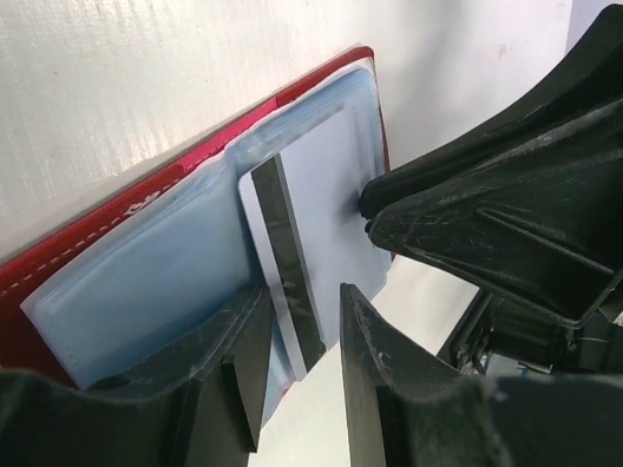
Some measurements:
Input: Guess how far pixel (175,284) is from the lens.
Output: 4.8 inches
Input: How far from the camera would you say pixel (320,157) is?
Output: 6.2 inches
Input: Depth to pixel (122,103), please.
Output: 4.0 inches
